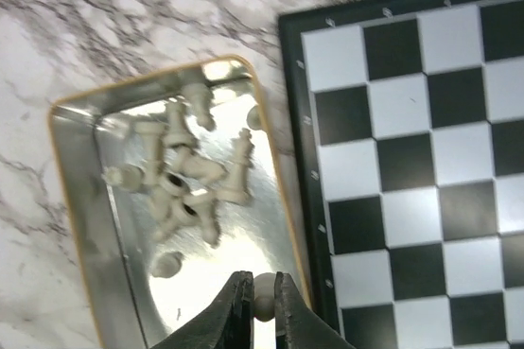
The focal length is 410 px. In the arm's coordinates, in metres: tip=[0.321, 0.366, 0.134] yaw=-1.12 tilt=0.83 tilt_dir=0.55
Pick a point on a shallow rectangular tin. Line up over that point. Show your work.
Shallow rectangular tin: pixel (142, 305)
Where the gripper would land: (290, 251)
Offset right in the image ≈ -0.099 m
Offset up in the image ≈ -0.037 m
Image right, in the arm's axes = (cos(yaw), sin(yaw)) = (cos(-1.12), sin(-1.12)) = (0.436, -0.900)
Image up, in the arm's axes = (-sin(yaw), cos(yaw)) = (0.900, 0.436)
Move = offset right × image right + offset up × image up = -0.099 × (0.436, -0.900) + (-0.037) × (0.900, 0.436) = (-0.076, 0.073) m
Target = tip + move = (0.321, 0.366) + (-0.076, 0.073) = (0.245, 0.439) m
Distance to move = √((-0.076)² + 0.073²) = 0.105 m
Lined up before the move (within 0.02 m)? 0.105 ≥ 0.02, so no
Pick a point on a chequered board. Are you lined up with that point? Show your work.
Chequered board: pixel (484, 111)
Where the gripper would land: (290, 251)
Offset right in the image ≈ 0.110 m
Offset up in the image ≈ 0.080 m
Image right, in the arm's axes = (cos(yaw), sin(yaw)) = (cos(-1.12), sin(-1.12)) = (0.436, -0.900)
Image up, in the arm's axes = (-sin(yaw), cos(yaw)) = (0.900, 0.436)
Move = offset right × image right + offset up × image up = 0.110 × (0.436, -0.900) + 0.080 × (0.900, 0.436) = (0.120, -0.064) m
Target = tip + move = (0.321, 0.366) + (0.120, -0.064) = (0.441, 0.302) m
Distance to move = √(0.120² + (-0.064)²) = 0.136 m
Lined up (within 0.02 m)? 0.136 ≥ 0.02, so no
